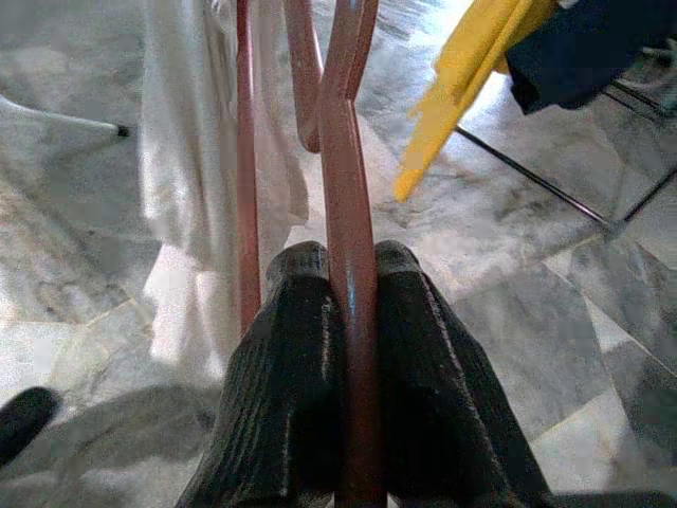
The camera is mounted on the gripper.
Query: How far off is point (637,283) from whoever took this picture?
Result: around 42.0 inches
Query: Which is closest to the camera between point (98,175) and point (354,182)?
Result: point (354,182)
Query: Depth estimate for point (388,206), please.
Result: around 41.2 inches
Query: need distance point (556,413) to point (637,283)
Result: around 18.0 inches
